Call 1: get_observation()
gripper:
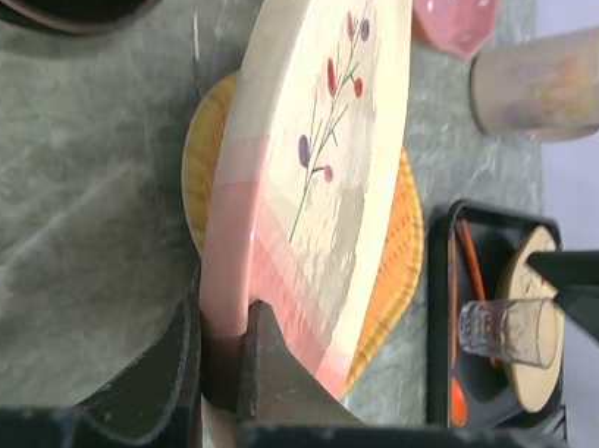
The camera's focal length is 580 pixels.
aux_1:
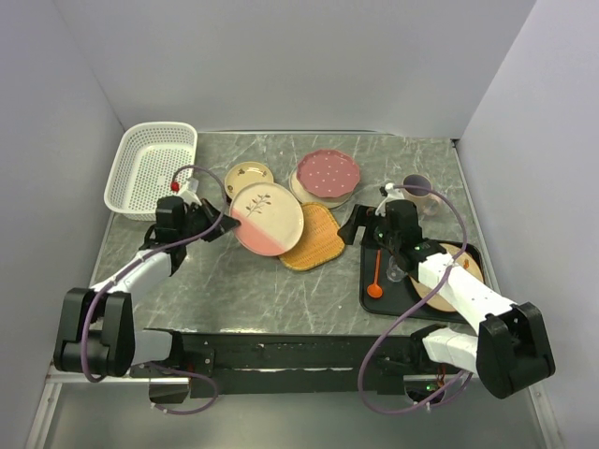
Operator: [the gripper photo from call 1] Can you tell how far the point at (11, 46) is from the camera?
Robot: The point at (11, 46) lies at roughly 8.6 in from the camera.
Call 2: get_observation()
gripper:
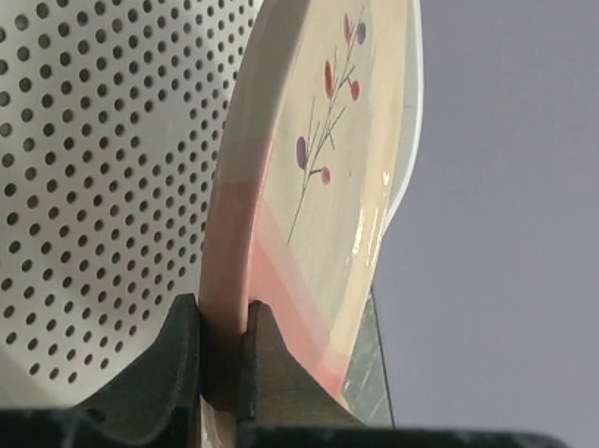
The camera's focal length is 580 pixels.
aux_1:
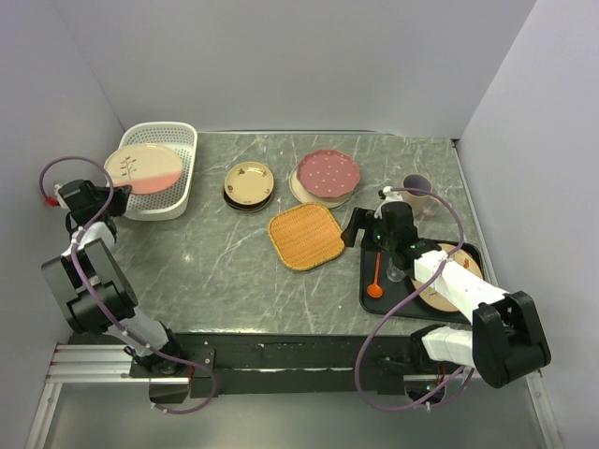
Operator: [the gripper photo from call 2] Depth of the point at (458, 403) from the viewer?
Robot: From where the picture was taken, the point at (458, 403) is about 28.6 in away.
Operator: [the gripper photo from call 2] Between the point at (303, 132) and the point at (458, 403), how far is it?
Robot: The Euclidean distance from the point at (458, 403) to the point at (303, 132) measures 25.5 in.
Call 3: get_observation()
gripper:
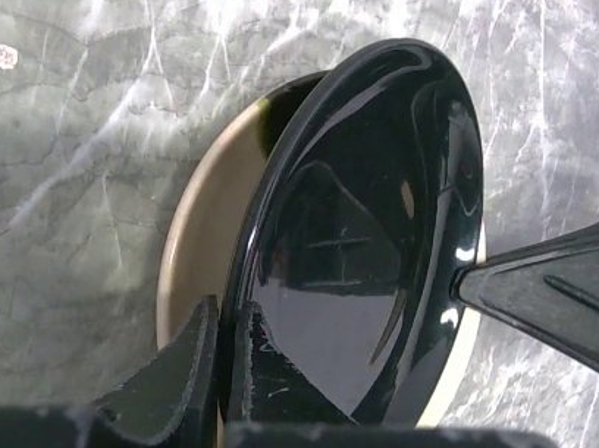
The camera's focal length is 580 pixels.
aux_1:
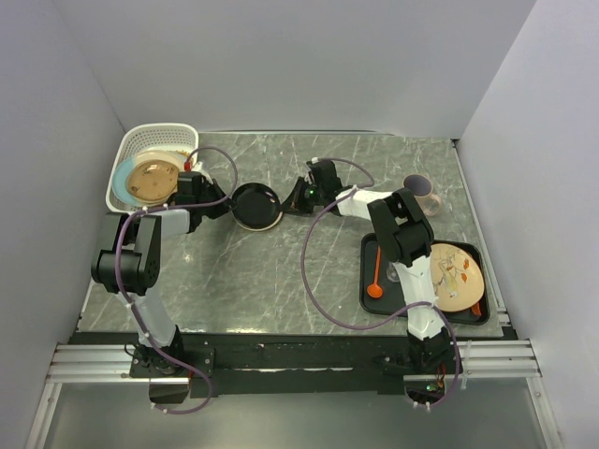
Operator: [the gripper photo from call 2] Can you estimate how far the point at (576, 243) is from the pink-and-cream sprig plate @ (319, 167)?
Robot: Straight-line distance, the pink-and-cream sprig plate @ (319, 167) to the point at (576, 243): 15.8 in.
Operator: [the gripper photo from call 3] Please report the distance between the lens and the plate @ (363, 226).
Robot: Relative to the camera, the plate @ (363, 226) sits at a depth of 7.9 in.
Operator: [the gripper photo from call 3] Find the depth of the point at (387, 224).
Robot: The point at (387, 224) appears at a camera distance of 8.3 in.
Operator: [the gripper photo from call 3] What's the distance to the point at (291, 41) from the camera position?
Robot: The distance between the lens and the point at (291, 41) is 7.8 in.
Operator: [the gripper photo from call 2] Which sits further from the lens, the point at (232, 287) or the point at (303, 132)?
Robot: Of the point at (303, 132) and the point at (232, 287), the more distant from the viewpoint is the point at (303, 132).
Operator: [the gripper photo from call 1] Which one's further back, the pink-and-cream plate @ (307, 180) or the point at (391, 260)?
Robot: Of the pair the pink-and-cream plate @ (307, 180) and the point at (391, 260), the one farther out is the point at (391, 260).
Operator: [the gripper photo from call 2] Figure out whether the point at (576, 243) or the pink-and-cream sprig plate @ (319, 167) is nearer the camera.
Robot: Looking at the pink-and-cream sprig plate @ (319, 167) and the point at (576, 243), what sits nearer the lens is the pink-and-cream sprig plate @ (319, 167).
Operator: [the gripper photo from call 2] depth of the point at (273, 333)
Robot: The depth of the point at (273, 333) is 4.5 in.
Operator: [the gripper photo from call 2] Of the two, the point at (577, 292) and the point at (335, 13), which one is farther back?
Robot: As for the point at (577, 292) and the point at (335, 13), the farther away is the point at (577, 292).
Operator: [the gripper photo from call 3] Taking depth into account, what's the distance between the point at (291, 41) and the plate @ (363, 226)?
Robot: The plate @ (363, 226) lies at a distance from the point at (291, 41) of about 2.7 in.
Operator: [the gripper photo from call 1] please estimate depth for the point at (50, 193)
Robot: The depth at the point at (50, 193) is 9.0 in.
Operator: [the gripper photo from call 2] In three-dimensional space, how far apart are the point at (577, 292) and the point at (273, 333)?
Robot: Measured in 3D, the distance from the point at (577, 292) to the point at (273, 333) is 19.7 in.
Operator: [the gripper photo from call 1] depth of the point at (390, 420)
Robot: By my estimate, the point at (390, 420) is 17.3 in from the camera.
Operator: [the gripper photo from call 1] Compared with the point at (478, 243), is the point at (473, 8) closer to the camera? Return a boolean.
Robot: true
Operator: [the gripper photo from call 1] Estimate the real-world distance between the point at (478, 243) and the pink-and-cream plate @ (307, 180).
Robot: As the crow flies, the point at (478, 243) to the pink-and-cream plate @ (307, 180) is 17.6 in.
